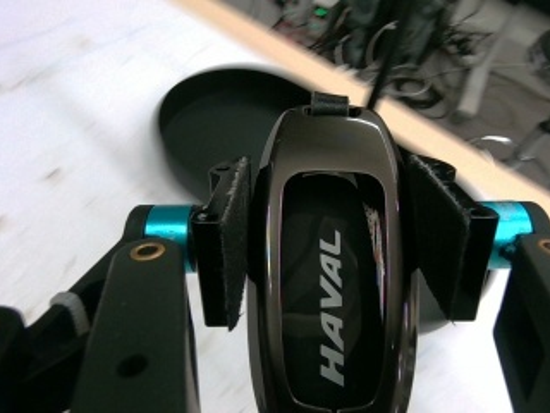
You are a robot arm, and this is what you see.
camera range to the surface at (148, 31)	0.423 meters
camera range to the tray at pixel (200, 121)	0.346 meters
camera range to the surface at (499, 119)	1.471 meters
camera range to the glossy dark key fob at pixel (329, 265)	0.095 meters
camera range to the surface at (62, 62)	0.375 meters
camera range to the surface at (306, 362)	0.089 meters
